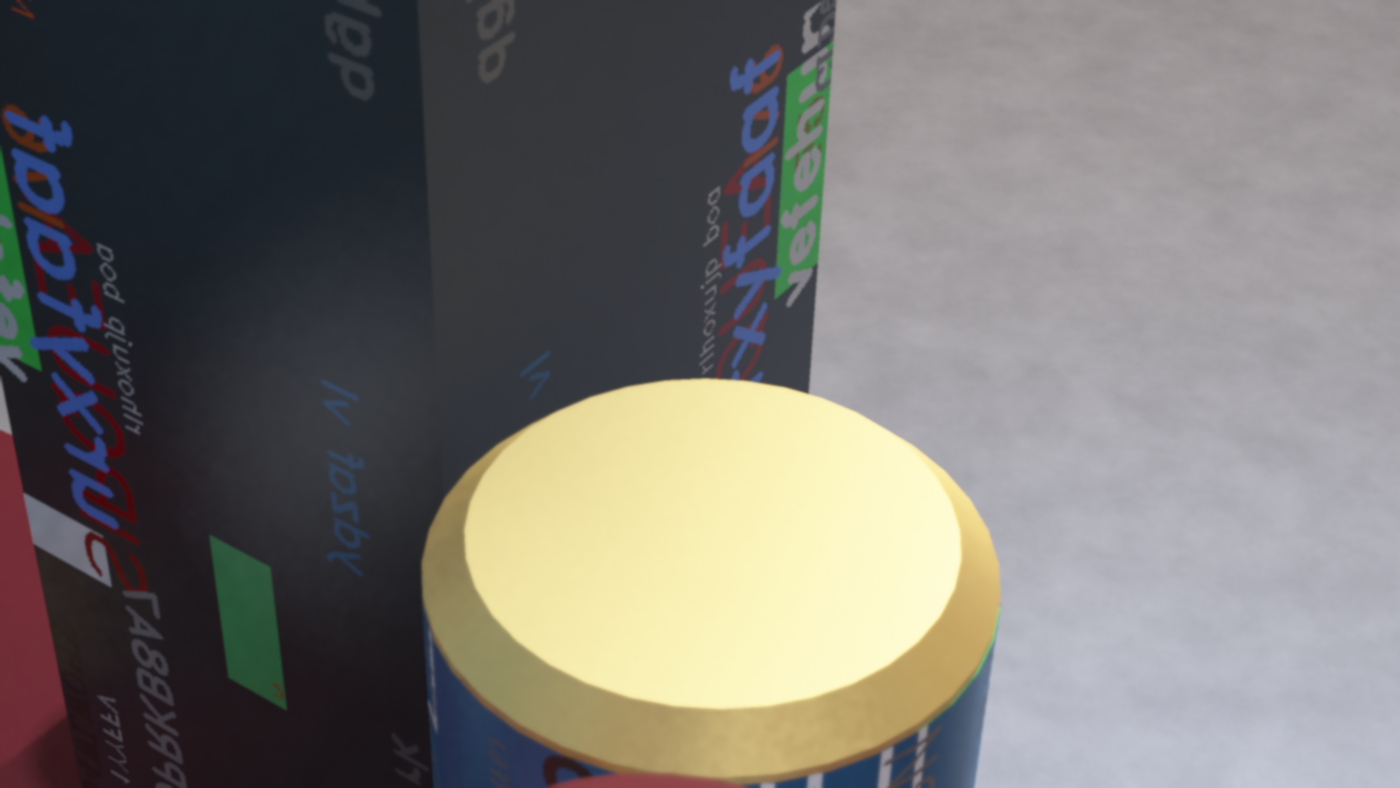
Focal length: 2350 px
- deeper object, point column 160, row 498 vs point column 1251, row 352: point column 1251, row 352
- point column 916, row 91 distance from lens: 216.3 cm
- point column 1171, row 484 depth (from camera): 172.6 cm
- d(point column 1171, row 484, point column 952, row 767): 155.0 cm
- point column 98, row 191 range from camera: 25.1 cm
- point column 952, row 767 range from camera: 21.0 cm
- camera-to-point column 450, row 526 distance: 21.5 cm
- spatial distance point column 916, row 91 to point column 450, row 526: 198.2 cm
